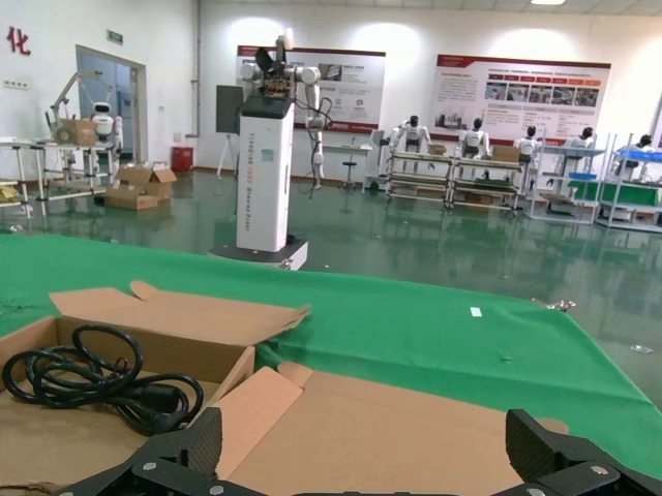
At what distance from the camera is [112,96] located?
5.848 metres

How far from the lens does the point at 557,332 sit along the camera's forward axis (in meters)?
0.630

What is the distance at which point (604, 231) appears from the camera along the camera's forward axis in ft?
16.595

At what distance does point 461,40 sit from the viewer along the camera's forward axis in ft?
19.635

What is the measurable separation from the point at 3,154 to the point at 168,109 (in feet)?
8.685

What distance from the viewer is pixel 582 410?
1.467 feet

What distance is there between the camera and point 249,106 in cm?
249.1

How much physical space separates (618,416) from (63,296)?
28.08 inches

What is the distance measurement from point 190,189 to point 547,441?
6.263m

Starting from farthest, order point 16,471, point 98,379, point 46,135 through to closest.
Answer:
1. point 46,135
2. point 98,379
3. point 16,471

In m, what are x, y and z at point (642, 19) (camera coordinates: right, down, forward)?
(4.259, -3.187, 5.524)

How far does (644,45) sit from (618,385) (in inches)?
280.88

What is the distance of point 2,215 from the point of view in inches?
157.87

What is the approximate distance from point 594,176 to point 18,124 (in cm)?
717.4

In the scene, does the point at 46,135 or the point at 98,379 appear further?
the point at 46,135

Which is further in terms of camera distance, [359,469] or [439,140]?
[439,140]

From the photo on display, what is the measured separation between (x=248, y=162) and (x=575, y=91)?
5529mm

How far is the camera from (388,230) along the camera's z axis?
4511mm

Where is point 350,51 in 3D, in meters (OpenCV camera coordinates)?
(0.260, -3.075, 6.215)

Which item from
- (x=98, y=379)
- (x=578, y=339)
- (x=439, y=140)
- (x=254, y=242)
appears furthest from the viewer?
(x=439, y=140)

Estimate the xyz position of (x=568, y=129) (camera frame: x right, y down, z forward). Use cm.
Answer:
(350.1, -180.1, 598.0)

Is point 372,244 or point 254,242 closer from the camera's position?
point 254,242

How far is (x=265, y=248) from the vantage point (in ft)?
8.800
